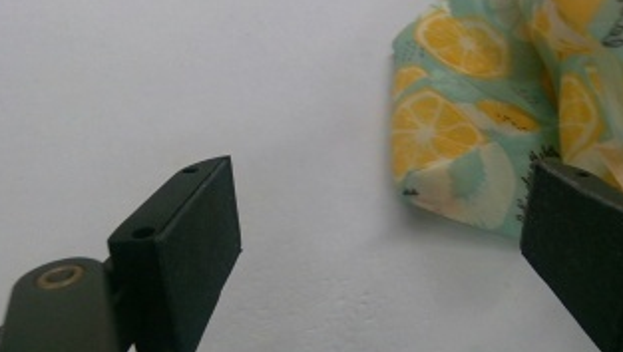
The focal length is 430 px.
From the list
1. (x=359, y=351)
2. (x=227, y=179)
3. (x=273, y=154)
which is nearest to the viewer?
(x=227, y=179)

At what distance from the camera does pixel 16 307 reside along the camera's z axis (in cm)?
6.7

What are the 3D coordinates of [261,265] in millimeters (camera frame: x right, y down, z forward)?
(-19, 34, 165)

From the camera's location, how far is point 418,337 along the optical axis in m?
0.148

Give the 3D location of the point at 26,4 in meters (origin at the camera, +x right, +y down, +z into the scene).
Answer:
(-0.156, -0.094, 0.256)

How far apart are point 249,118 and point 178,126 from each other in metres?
0.032

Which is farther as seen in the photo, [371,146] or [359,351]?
[371,146]

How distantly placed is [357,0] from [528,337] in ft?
0.668

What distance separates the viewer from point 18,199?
18.3cm

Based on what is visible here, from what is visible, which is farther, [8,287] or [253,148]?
[253,148]

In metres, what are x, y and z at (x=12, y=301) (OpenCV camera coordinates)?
(-0.045, 0.019, 0.069)

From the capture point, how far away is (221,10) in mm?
252

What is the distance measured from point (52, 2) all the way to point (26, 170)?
0.116 metres

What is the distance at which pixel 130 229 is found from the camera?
7.9 centimetres

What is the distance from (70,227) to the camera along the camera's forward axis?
17.5 centimetres

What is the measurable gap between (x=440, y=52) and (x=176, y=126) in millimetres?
129

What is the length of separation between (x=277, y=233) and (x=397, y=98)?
80 millimetres

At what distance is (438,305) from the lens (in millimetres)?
154

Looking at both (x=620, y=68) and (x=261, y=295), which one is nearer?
(x=620, y=68)

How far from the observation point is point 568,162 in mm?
157

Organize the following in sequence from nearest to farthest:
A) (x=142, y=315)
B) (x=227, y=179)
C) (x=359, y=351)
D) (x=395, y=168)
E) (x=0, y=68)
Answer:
(x=142, y=315)
(x=227, y=179)
(x=359, y=351)
(x=395, y=168)
(x=0, y=68)

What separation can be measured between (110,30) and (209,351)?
18.2cm

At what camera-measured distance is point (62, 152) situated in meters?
0.197
